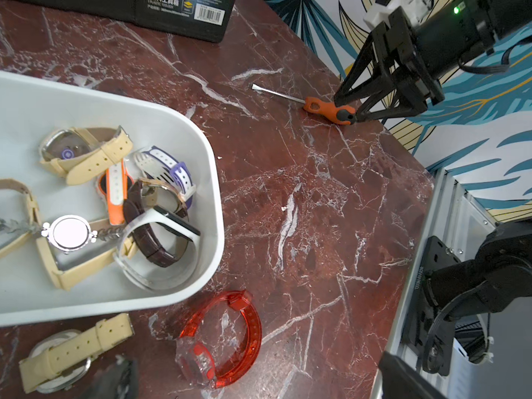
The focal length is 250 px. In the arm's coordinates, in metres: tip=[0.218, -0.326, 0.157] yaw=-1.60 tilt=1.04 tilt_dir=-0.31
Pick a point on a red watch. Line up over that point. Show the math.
Red watch: at (195, 360)
Going straight down, the gripper lands at: (191, 370)
Error right in the picture ≈ 0.000 m
Error up in the picture ≈ 0.007 m
Picture right, in the arm's axes = (cos(yaw), sin(yaw)) = (cos(-1.60), sin(-1.60)) = (-0.029, -1.000)
Picture up, in the arm's axes = (-sin(yaw), cos(yaw)) = (1.000, -0.029)
Move = error right · picture right + error up · picture up = 0.000 · (-0.029, -1.000) + 0.007 · (1.000, -0.029) = (0.007, 0.000) m
Target = tip + move = (0.218, -0.326) + (0.007, 0.000) = (0.225, -0.326) m
Distance to move = √(0.007² + 0.000²) = 0.007 m
Already lined up (within 0.02 m)? 0.007 < 0.02, so yes
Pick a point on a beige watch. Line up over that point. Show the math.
Beige watch: at (104, 151)
Going straight down, the gripper lands at: (191, 370)
Error right in the picture ≈ -0.092 m
Error up in the picture ≈ 0.142 m
Picture right, in the arm's axes = (cos(yaw), sin(yaw)) = (cos(-1.60), sin(-1.60)) = (-0.029, -1.000)
Picture up, in the arm's axes = (-sin(yaw), cos(yaw)) = (1.000, -0.029)
Move = error right · picture right + error up · picture up = -0.092 · (-0.029, -1.000) + 0.142 · (1.000, -0.029) = (0.145, 0.088) m
Target = tip + move = (0.218, -0.326) + (0.145, 0.088) = (0.363, -0.238) m
Distance to move = √(0.145² + 0.088²) = 0.170 m
Already lined up (within 0.02 m)? 0.170 ≥ 0.02, so no
